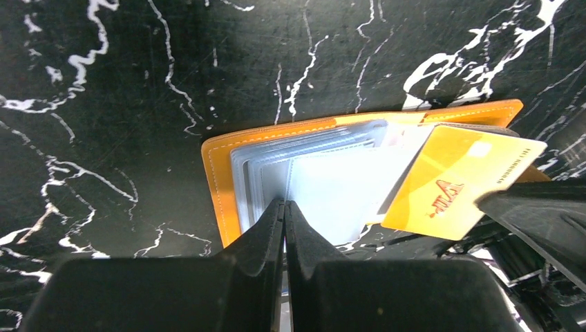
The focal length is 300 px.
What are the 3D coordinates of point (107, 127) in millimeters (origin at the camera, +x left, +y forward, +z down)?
(61, 101, -14)

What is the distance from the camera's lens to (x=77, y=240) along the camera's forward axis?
0.490 ft

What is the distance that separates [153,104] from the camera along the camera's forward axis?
9.9 cm

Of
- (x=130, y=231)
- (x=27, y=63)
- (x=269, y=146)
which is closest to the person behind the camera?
(x=27, y=63)

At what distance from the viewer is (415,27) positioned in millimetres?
104

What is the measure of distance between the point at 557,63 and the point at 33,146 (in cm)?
22.7

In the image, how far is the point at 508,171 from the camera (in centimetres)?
15.5

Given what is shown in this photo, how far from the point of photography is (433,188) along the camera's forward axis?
0.17 metres

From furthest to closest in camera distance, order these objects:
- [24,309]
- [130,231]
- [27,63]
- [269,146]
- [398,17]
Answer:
[24,309], [130,231], [269,146], [398,17], [27,63]

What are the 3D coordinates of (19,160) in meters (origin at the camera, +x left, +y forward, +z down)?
(0.092, 0.102, -0.003)

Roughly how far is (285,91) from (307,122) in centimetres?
2.0

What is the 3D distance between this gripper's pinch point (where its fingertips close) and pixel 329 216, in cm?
2.9

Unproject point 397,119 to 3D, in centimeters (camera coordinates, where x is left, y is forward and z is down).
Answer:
(-5.0, 13.6, -2.3)

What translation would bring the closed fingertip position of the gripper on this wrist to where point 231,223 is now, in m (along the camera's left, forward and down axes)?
(0.027, 0.007, 0.011)

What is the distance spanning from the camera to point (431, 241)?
0.37 metres

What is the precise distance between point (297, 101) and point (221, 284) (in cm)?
9.4

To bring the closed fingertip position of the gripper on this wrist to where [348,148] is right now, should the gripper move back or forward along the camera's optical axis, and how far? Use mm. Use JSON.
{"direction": "back", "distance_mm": 20}

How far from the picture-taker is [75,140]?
0.10 meters

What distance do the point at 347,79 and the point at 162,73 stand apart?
66mm

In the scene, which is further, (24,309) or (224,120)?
(24,309)

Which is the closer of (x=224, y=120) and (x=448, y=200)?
(x=224, y=120)

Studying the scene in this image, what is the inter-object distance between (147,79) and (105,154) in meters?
0.04

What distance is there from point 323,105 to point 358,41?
2.9cm

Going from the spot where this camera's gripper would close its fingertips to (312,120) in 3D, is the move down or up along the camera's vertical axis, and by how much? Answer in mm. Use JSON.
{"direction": "up", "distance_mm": 38}

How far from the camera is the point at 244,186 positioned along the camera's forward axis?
0.13 m

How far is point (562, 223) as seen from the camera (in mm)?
156
